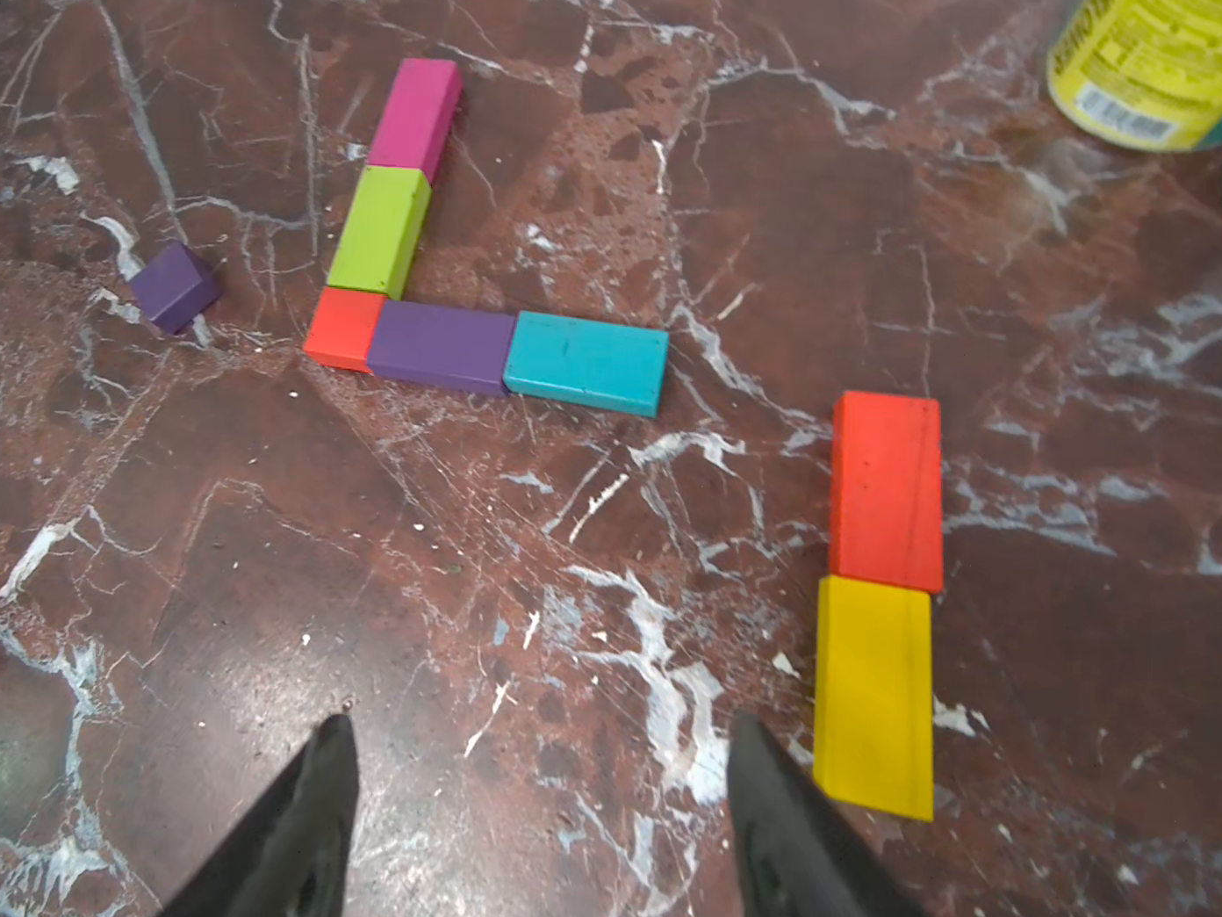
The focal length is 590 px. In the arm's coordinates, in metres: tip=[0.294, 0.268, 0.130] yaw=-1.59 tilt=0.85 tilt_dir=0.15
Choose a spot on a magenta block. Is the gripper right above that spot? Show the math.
Magenta block: at (413, 128)
Spot straight below the gripper: (608, 691)
Offset right in the picture ≈ -0.082 m
Offset up in the picture ≈ 0.226 m
Picture right, in the arm's axes = (cos(yaw), sin(yaw)) = (cos(-1.59), sin(-1.59)) = (-0.019, -1.000)
Picture up, in the arm's axes = (-sin(yaw), cos(yaw)) = (1.000, -0.019)
Move = offset right × picture right + offset up × picture up = -0.082 × (-0.019, -1.000) + 0.226 × (1.000, -0.019) = (0.228, 0.078) m
Goal = tip + move = (0.294, 0.268) + (0.228, 0.078) = (0.522, 0.346) m
Distance to move = √(0.228² + 0.078²) = 0.241 m
Lined up (within 0.02 m)? 0.241 ≥ 0.02, so no
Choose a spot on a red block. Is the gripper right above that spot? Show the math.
Red block: at (887, 429)
Spot straight below the gripper: (608, 691)
Offset right in the picture ≈ 0.099 m
Offset up in the picture ≈ 0.078 m
Picture right, in the arm's axes = (cos(yaw), sin(yaw)) = (cos(-1.59), sin(-1.59)) = (-0.019, -1.000)
Picture up, in the arm's axes = (-sin(yaw), cos(yaw)) = (1.000, -0.019)
Move = offset right × picture right + offset up × picture up = 0.099 × (-0.019, -1.000) + 0.078 × (1.000, -0.019) = (0.076, -0.100) m
Goal = tip + move = (0.294, 0.268) + (0.076, -0.100) = (0.370, 0.168) m
Distance to move = √(0.076² + (-0.100)²) = 0.126 m
Lined up (within 0.02 m)? 0.126 ≥ 0.02, so no
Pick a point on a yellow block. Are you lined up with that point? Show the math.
Yellow block: at (875, 619)
Spot straight below the gripper: (608, 691)
Offset right in the picture ≈ 0.085 m
Offset up in the picture ≈ 0.022 m
Picture right, in the arm's axes = (cos(yaw), sin(yaw)) = (cos(-1.59), sin(-1.59)) = (-0.019, -1.000)
Picture up, in the arm's axes = (-sin(yaw), cos(yaw)) = (1.000, -0.019)
Move = offset right × picture right + offset up × picture up = 0.085 × (-0.019, -1.000) + 0.022 × (1.000, -0.019) = (0.020, -0.085) m
Goal = tip + move = (0.294, 0.268) + (0.020, -0.085) = (0.314, 0.183) m
Distance to move = √(0.020² + (-0.085)²) = 0.087 m
Lined up (within 0.02 m)? 0.087 ≥ 0.02, so no
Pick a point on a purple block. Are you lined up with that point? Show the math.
Purple block: at (436, 344)
Spot straight below the gripper: (608, 691)
Offset right in the picture ≈ -0.064 m
Offset up in the picture ≈ 0.121 m
Picture right, in the arm's axes = (cos(yaw), sin(yaw)) = (cos(-1.59), sin(-1.59)) = (-0.019, -1.000)
Picture up, in the arm's axes = (-sin(yaw), cos(yaw)) = (1.000, -0.019)
Move = offset right × picture right + offset up × picture up = -0.064 × (-0.019, -1.000) + 0.121 × (1.000, -0.019) = (0.122, 0.062) m
Goal = tip + move = (0.294, 0.268) + (0.122, 0.062) = (0.416, 0.330) m
Distance to move = √(0.122² + 0.062²) = 0.137 m
Lined up (within 0.02 m)? 0.137 ≥ 0.02, so no
